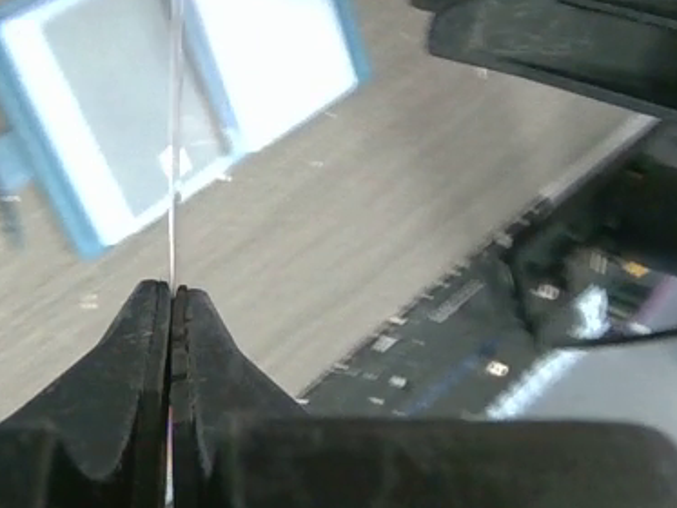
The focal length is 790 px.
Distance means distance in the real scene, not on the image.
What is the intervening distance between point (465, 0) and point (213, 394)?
6.59 inches

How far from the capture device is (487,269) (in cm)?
47.5

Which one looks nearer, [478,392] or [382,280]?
[382,280]

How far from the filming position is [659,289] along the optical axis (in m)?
0.587

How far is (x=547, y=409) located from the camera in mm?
558

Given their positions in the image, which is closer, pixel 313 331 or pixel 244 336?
pixel 244 336

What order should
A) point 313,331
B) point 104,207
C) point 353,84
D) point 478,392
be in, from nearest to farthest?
point 104,207
point 353,84
point 313,331
point 478,392

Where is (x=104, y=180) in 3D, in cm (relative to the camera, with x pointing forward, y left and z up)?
(28.8, 8.9, 2.8)

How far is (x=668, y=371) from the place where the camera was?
0.657 metres

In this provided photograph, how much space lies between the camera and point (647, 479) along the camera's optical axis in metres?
0.037

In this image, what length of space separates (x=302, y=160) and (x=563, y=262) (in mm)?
210

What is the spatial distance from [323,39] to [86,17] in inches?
4.42

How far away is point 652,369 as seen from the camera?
638 mm

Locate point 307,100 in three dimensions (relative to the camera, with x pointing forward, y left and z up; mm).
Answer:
(343, 14, 67)

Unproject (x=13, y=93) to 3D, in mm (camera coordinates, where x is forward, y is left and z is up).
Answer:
(260, 114, 57)

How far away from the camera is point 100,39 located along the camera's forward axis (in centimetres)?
26.7

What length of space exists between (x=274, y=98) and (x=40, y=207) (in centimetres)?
10.8

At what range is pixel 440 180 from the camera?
0.425 meters

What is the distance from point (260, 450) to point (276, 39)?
0.302 meters

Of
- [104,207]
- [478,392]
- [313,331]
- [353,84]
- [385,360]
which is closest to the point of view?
[104,207]

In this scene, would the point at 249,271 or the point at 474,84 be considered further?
the point at 474,84

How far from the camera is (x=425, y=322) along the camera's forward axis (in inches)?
17.83

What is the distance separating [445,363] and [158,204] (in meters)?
0.227
